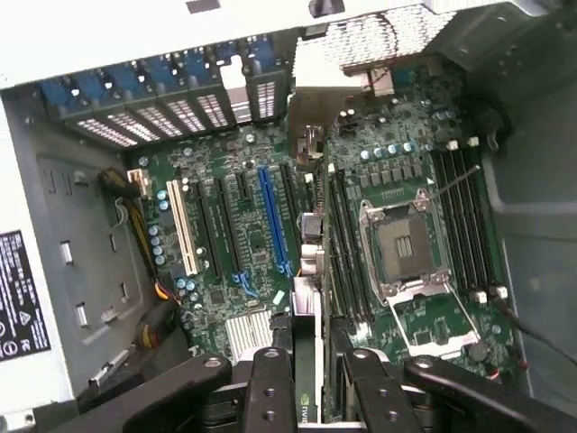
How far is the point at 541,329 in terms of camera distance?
309mm

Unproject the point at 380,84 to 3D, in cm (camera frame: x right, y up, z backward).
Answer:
(8.0, 11.7, -30.4)

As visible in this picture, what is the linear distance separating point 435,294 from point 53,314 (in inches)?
11.65

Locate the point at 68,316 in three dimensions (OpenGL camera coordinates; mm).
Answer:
(-122, -53, -195)

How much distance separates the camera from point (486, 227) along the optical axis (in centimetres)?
34.0

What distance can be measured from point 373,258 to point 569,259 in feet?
0.486

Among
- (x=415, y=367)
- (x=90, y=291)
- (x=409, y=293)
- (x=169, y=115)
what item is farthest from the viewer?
(x=409, y=293)

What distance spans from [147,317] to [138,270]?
0.055 metres

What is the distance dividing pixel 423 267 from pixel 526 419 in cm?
27.1

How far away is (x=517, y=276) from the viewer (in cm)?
32.4

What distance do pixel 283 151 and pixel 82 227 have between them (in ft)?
0.583

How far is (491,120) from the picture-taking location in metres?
0.312

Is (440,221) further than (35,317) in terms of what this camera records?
Yes

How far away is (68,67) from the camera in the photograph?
0.175 m

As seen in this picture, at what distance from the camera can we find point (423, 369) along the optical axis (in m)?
0.097

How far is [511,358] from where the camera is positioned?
1.123 feet

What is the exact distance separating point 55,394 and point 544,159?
35.5cm

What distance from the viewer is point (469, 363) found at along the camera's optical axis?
1.119 feet

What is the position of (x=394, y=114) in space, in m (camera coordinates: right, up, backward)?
(0.101, 0.101, -0.334)

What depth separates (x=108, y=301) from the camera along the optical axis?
0.243 m

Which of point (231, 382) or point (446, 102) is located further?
point (446, 102)

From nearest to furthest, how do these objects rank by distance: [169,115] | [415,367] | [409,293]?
[415,367] → [169,115] → [409,293]

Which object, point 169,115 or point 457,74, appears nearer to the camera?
point 169,115
